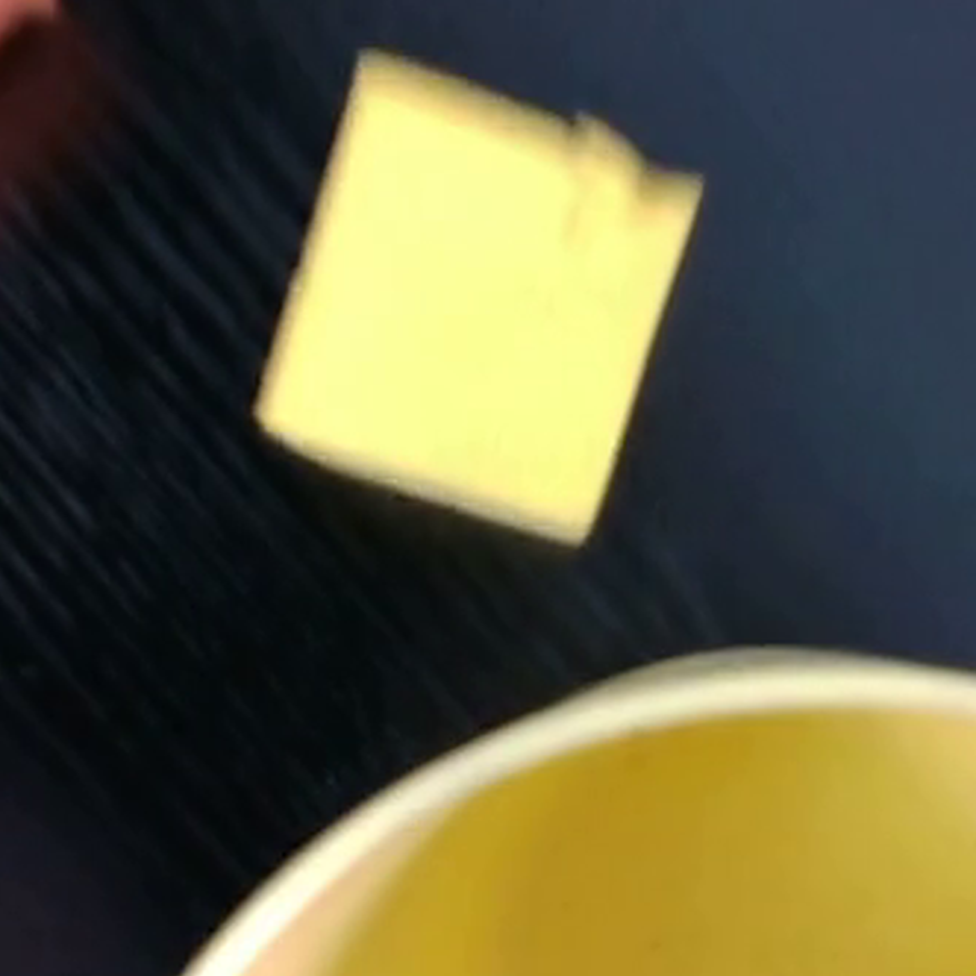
Planning a pinch grasp on the yellow cube @ (495, 245): how wide is it in centimetres?
=> 4.1
